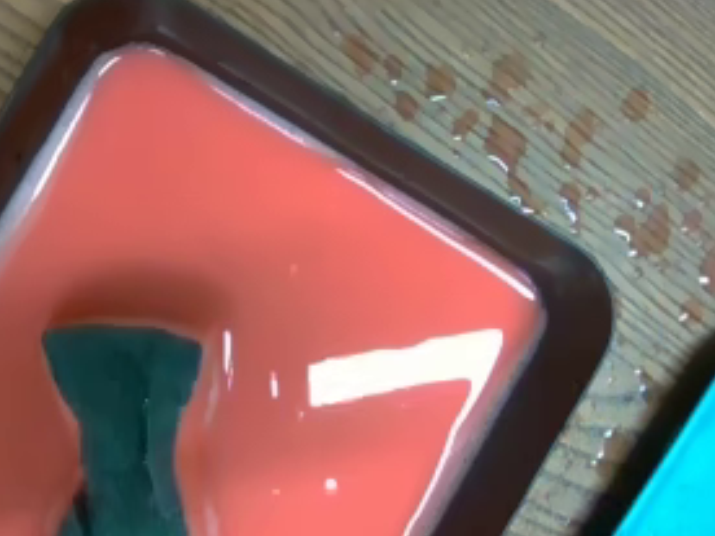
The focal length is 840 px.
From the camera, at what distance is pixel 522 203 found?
0.988 feet

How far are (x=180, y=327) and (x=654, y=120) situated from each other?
18.4 centimetres

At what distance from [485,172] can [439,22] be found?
5.4 cm

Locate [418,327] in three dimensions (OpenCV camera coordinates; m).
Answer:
(0.020, 0.021, 0.288)

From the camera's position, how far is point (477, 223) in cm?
29.2

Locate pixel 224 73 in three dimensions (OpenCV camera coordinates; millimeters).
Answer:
(-43, -62, 273)

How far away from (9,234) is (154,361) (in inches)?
2.60

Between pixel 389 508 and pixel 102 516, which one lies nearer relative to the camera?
pixel 102 516

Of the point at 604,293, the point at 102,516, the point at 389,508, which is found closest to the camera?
the point at 102,516

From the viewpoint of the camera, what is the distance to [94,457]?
0.241 m

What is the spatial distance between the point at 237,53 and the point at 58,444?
138mm

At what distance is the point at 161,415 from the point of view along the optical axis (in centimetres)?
24.4

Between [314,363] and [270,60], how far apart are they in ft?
0.329

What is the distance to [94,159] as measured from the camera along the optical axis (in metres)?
0.267

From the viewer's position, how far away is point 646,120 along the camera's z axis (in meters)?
0.310

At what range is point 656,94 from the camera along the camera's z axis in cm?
31.1

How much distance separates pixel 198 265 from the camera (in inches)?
10.78

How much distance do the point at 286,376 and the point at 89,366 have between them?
6.7 cm

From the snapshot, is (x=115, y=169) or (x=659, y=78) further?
(x=659, y=78)

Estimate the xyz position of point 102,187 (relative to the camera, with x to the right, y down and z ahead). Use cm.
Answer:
(-8.2, -2.5, 26.8)

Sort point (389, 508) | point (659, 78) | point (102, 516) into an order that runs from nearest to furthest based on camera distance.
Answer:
point (102, 516) < point (389, 508) < point (659, 78)

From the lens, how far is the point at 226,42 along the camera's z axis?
27.2cm

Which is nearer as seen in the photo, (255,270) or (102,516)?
(102,516)
